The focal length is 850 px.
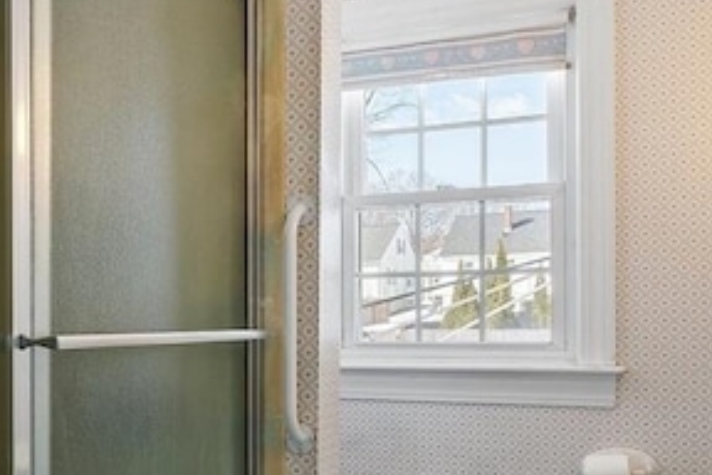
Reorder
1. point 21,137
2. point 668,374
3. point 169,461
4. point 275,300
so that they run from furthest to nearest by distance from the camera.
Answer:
point 668,374 > point 275,300 > point 169,461 > point 21,137

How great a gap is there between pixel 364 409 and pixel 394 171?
776mm

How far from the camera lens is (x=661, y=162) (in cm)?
242

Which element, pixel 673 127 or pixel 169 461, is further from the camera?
pixel 673 127

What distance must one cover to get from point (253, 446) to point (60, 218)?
2.43ft

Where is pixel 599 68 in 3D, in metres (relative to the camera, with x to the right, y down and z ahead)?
(0.67, -0.46, 2.48)

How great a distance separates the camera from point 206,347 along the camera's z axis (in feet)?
5.33

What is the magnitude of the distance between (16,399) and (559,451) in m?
1.70

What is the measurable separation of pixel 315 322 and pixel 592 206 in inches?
40.6

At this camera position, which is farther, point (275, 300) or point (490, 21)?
point (490, 21)

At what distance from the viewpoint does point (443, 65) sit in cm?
269

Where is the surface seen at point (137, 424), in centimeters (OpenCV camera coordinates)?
(-37, 32, 139)

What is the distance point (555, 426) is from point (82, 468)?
60.8 inches

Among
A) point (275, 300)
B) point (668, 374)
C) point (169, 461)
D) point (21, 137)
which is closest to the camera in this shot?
point (21, 137)

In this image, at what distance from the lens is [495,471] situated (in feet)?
8.08

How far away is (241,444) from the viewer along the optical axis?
1739 millimetres

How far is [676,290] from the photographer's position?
2.38 meters

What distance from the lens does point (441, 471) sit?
252cm

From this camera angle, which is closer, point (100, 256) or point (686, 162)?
point (100, 256)

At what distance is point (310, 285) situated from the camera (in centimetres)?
182

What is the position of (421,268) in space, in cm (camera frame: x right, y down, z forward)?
(21, 10, 275)

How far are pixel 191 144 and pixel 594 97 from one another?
1325mm

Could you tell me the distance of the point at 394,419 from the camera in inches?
102
